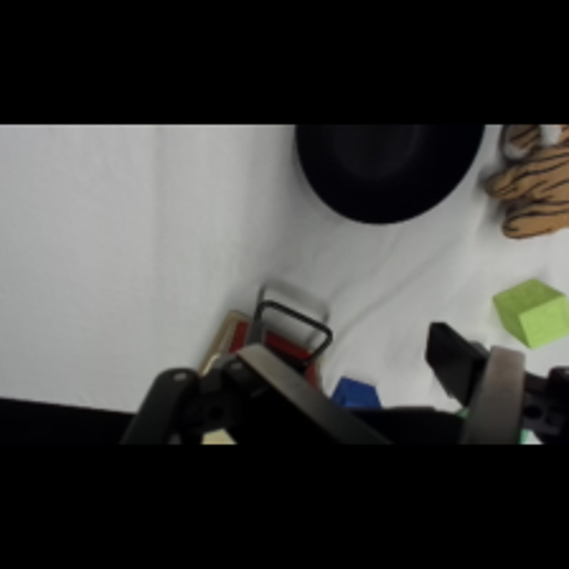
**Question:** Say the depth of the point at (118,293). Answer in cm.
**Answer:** 42.9 centimeters.

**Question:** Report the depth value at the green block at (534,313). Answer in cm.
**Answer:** 37.8 centimeters.

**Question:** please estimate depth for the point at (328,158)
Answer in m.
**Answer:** 0.353 meters.

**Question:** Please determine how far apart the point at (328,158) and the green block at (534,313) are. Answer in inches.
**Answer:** 12.4 inches.

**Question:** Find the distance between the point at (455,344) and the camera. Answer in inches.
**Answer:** 4.9 inches.

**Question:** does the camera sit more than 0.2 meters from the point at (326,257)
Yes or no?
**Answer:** Yes.

